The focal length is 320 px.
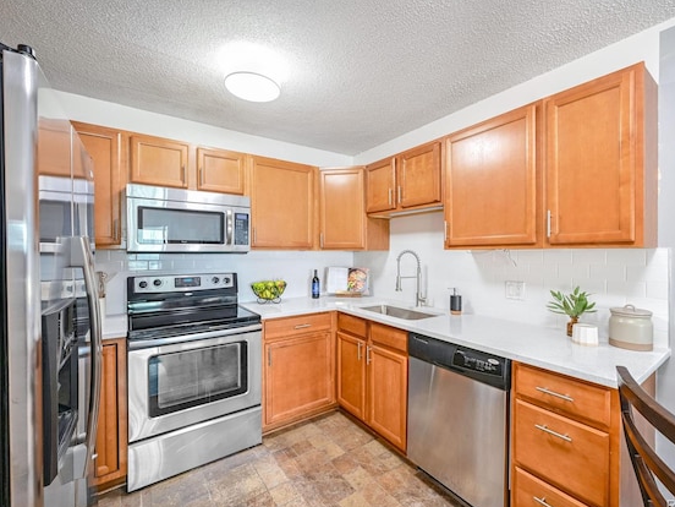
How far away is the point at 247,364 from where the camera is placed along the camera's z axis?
220 centimetres

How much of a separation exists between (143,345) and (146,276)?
684 millimetres

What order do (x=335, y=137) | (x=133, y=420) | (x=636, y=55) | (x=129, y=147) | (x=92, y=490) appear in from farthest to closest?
(x=335, y=137)
(x=129, y=147)
(x=133, y=420)
(x=636, y=55)
(x=92, y=490)

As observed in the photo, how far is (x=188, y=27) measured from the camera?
1563 mm

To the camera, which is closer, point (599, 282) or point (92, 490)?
point (92, 490)

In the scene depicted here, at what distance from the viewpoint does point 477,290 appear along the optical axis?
228 cm

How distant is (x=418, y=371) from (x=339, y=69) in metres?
1.84

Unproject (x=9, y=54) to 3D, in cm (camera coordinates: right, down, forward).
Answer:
(-63, -38, 66)

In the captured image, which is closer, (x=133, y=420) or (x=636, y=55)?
(x=636, y=55)

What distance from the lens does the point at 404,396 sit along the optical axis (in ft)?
6.57

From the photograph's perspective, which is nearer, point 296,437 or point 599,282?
point 599,282

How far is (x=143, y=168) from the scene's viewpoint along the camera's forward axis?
2.25 metres

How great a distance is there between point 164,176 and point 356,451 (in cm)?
231

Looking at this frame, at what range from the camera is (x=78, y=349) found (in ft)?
3.43

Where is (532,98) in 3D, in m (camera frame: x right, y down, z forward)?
(1.22, -0.96, 1.93)

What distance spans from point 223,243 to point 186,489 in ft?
4.94

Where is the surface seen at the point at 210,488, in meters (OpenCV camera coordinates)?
(-0.72, 1.35, 1.88)

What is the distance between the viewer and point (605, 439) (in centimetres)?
112

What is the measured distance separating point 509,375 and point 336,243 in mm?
1840

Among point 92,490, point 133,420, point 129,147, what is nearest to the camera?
point 92,490

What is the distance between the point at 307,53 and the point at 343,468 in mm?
2432

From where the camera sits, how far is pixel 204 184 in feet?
8.00

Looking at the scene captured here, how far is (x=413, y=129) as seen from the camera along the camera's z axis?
2.76 metres
